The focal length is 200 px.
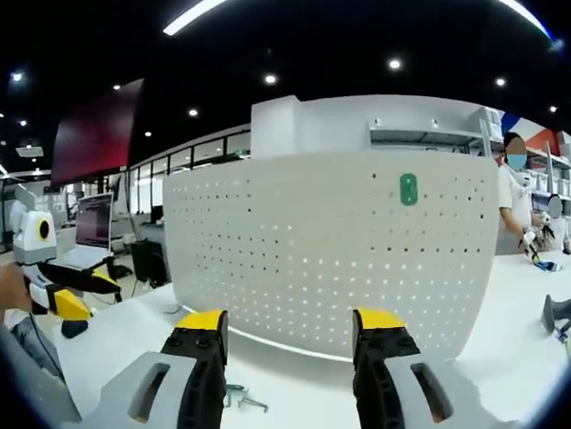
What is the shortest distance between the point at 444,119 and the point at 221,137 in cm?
414.7

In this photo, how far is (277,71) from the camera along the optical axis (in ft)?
8.221

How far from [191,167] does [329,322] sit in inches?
191.59

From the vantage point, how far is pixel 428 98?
6.542ft

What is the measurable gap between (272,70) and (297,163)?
3027 millimetres

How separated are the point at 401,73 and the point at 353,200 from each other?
3044 millimetres

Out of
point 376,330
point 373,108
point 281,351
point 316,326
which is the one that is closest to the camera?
point 376,330

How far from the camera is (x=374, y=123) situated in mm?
1842

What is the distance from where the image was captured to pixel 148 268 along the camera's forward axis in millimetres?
2028

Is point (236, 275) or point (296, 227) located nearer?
point (296, 227)

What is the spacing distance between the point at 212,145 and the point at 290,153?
92.61 inches

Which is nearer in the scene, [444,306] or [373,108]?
[444,306]

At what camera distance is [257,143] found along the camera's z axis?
2788 mm

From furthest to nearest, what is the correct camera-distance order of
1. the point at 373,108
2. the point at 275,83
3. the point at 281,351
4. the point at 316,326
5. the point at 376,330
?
the point at 275,83 > the point at 373,108 > the point at 281,351 > the point at 316,326 > the point at 376,330

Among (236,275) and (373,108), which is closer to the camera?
(236,275)

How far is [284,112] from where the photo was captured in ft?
8.526

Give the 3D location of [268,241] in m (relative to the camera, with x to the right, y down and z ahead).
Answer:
(-0.029, 0.046, 0.338)

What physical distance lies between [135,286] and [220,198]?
269.4 cm

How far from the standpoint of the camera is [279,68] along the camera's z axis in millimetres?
2431

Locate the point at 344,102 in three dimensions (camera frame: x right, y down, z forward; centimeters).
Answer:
(84.2, -162.3, 250.0)

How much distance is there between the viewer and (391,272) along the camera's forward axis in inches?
10.15

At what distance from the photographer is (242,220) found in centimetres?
35.7

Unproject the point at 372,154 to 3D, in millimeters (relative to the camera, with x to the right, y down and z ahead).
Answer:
(122, -85, 257)
